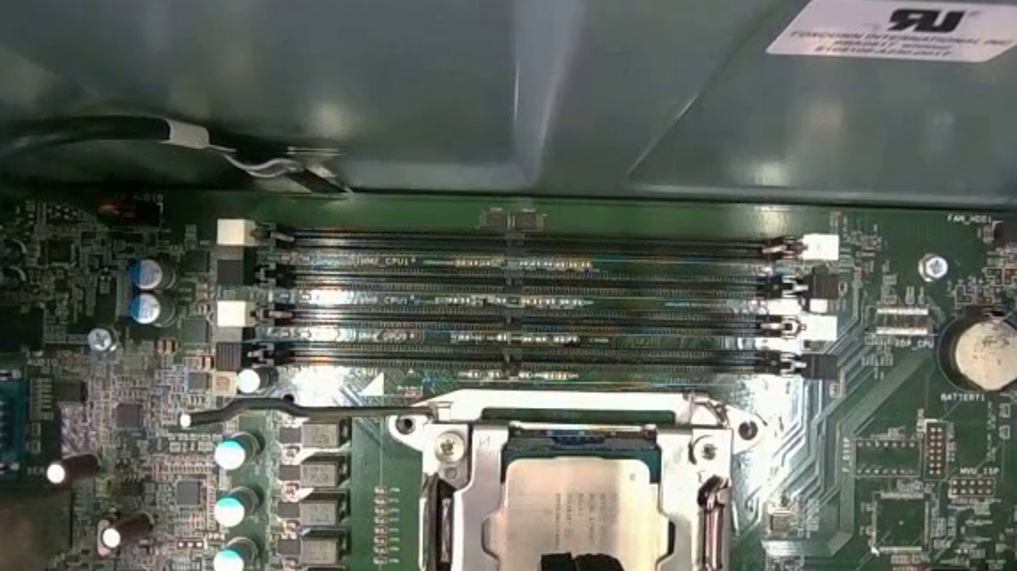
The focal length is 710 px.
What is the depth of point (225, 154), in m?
0.160
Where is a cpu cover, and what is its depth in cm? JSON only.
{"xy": [474, 508], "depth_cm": 18.6}
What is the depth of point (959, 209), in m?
0.197
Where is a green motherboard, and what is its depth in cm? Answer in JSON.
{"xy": [855, 471], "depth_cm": 19.6}
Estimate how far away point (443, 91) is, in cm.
11.3
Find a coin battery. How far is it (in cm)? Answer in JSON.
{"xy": [987, 349], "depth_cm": 19.1}
